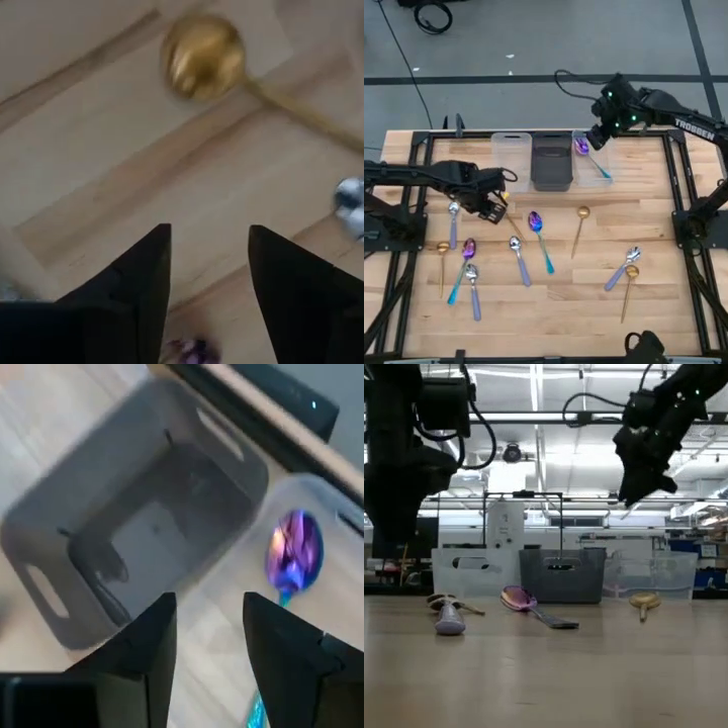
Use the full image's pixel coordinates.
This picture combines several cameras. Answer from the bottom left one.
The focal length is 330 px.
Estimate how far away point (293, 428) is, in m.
0.293
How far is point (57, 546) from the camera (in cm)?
33.1
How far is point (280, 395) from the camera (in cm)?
66.3
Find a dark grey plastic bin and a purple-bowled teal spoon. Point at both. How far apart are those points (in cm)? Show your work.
Dark grey plastic bin: pixel (136, 537), depth ≈ 32.7 cm
Purple-bowled teal spoon: pixel (295, 554), depth ≈ 25.1 cm
Offset in the image plane ≈ 13.4 cm
Depth offset = 32.7 - 25.1 = 7.6 cm
Straight-line distance = √(offset in the image plane² + depth offset²) = √(13.4² + 7.6²) = 15.4 cm
